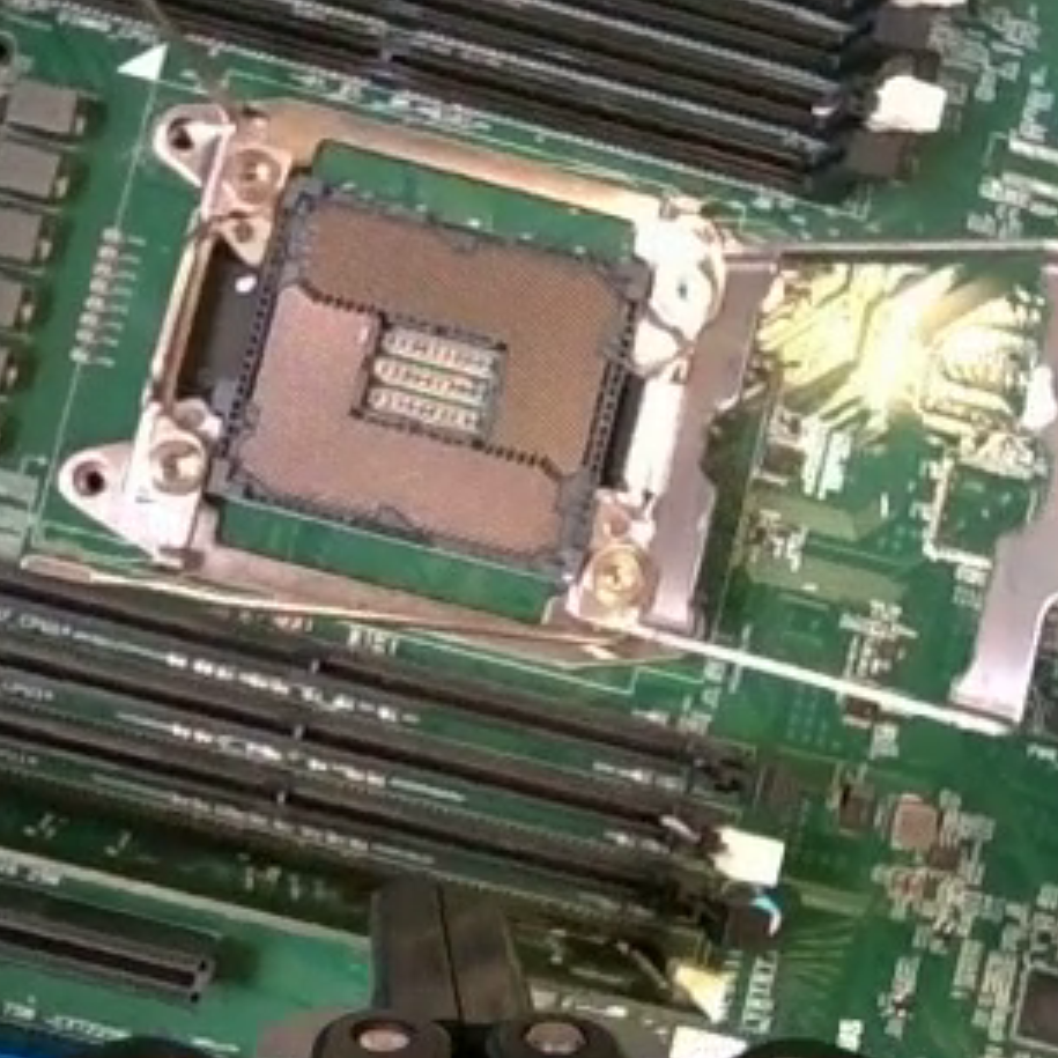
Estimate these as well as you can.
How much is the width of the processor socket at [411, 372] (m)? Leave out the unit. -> 0.058
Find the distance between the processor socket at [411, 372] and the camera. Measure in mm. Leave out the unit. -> 216
